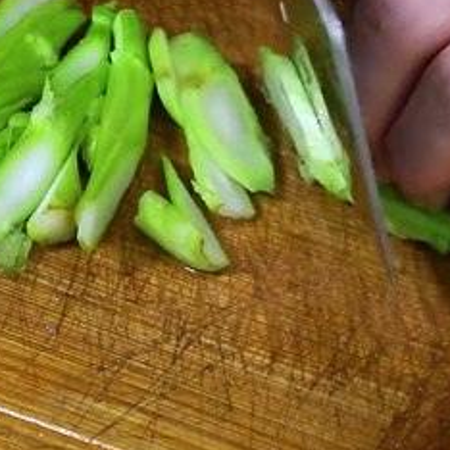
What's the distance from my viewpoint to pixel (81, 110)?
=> 54.6 cm, roughly.
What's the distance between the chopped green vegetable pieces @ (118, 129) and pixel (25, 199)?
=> ~2.8 cm
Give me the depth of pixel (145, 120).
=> About 54.7 cm from the camera.
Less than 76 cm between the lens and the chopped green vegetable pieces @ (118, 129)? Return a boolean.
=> True
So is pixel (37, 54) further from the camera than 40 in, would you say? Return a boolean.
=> False
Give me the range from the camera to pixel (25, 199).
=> It's roughly 52.6 cm from the lens.
